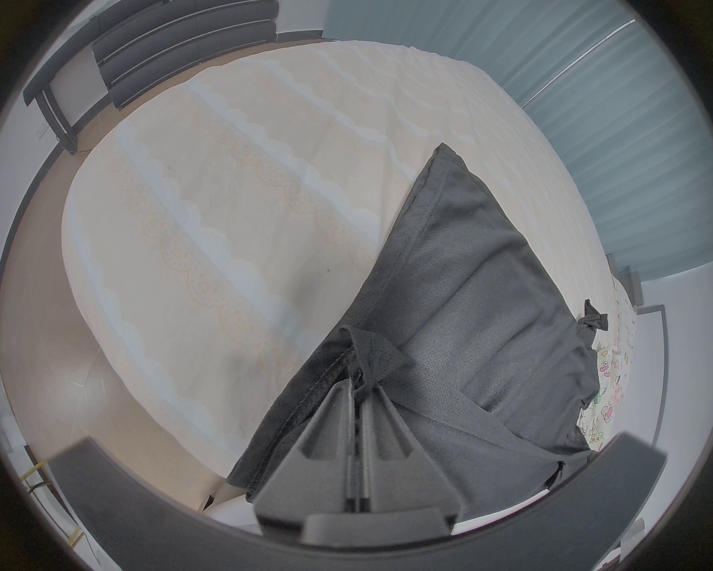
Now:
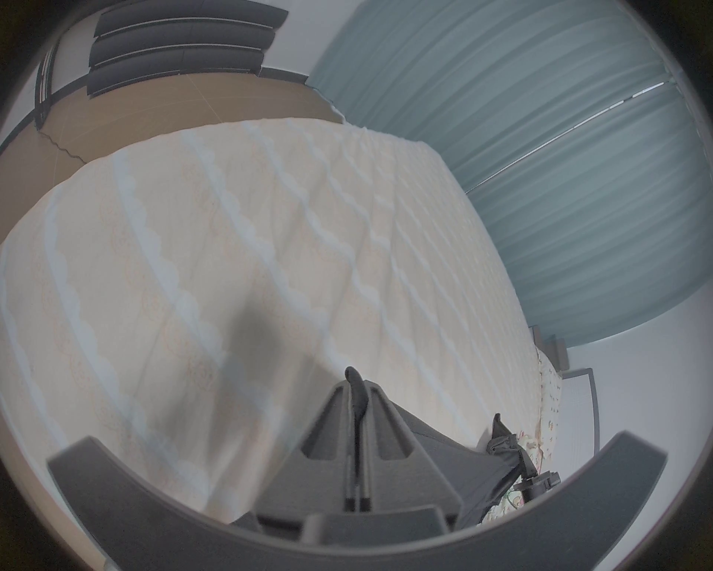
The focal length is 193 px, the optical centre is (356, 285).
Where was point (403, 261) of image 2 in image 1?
[482, 130]
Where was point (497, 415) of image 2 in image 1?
[587, 300]
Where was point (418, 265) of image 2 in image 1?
[495, 137]
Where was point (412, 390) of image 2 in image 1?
[518, 219]
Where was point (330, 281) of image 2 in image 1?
[436, 124]
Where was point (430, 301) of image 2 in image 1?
[513, 164]
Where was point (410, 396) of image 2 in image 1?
[518, 222]
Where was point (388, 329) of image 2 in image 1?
[487, 165]
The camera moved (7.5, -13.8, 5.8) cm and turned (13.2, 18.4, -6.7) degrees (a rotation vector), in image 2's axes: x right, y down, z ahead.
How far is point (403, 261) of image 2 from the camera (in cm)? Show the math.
In image 1: (482, 130)
Lens distortion: too large to triangulate
Depth by eye ≈ 28.7 cm
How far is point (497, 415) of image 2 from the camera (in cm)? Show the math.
In image 1: (587, 300)
Lens distortion: too large to triangulate
Depth by eye ≈ 33.6 cm
